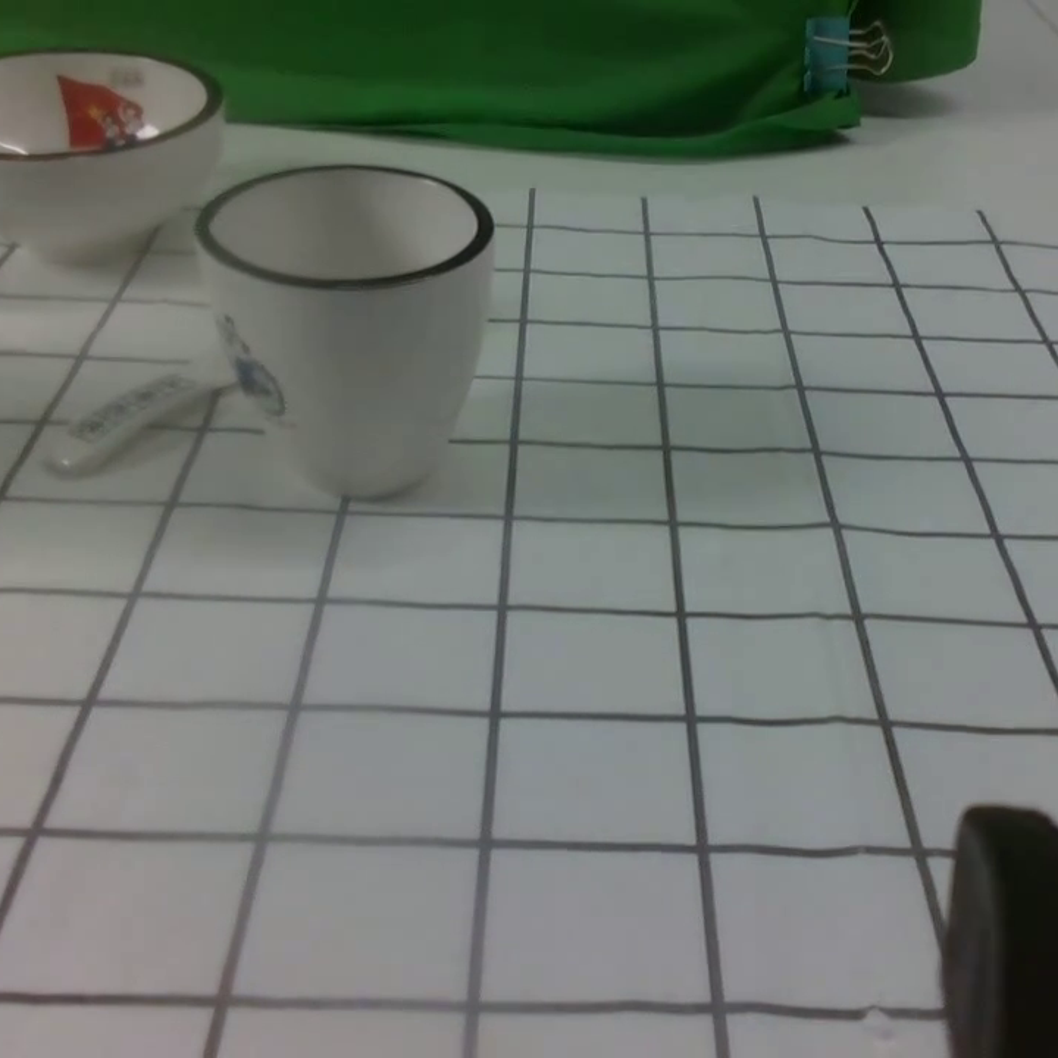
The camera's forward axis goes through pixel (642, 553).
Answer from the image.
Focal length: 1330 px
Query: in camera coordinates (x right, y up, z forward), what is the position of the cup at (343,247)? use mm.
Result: -88, 91, 396
